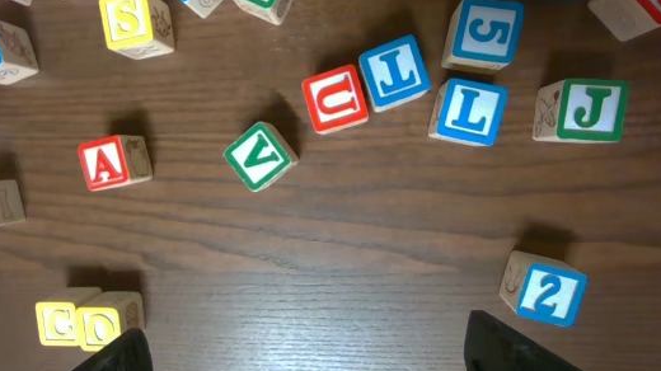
I'm trying to figure out the layout here. Is the red-printed block at x=332, y=88 on the left or the right of the yellow cube at x=137, y=23 in the photo?
right
Say whether the yellow cube at x=137, y=23 appears up or down from the red-printed block at x=332, y=88 in the image.
up
Would the fingertips overshoot the level of the red-printed block at x=332, y=88 were the gripper moved 30cm forward along its axis? Yes or no?
yes
